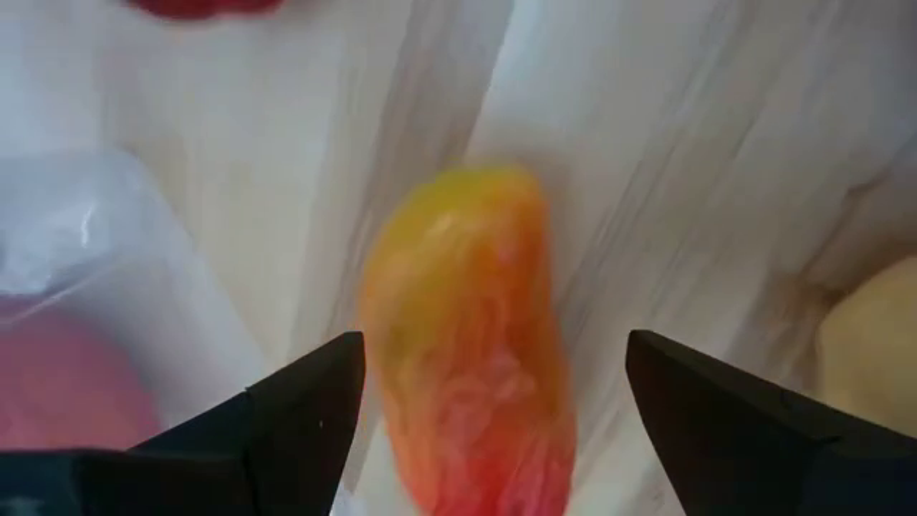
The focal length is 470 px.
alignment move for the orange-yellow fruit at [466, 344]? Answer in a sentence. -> Centering the claw on the orange-yellow fruit at [466, 344] means moving it 0.9 cm left and 0.4 cm down.
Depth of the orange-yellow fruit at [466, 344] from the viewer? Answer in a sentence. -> The picture puts the orange-yellow fruit at [466, 344] at a depth of 11.6 cm.
